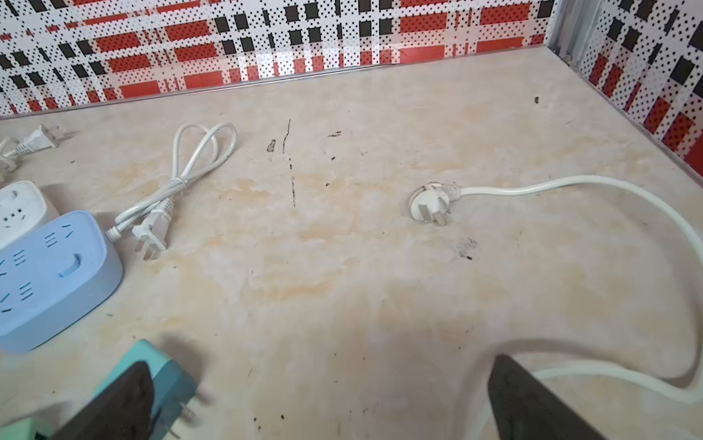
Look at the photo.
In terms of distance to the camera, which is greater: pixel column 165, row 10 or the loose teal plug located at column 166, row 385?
Probably pixel column 165, row 10.

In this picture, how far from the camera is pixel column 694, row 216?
29.2 centimeters, roughly.

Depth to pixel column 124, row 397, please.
I'd estimate 8.1 centimeters.

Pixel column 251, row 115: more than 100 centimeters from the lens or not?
No.

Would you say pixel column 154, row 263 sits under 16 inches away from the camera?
Yes.

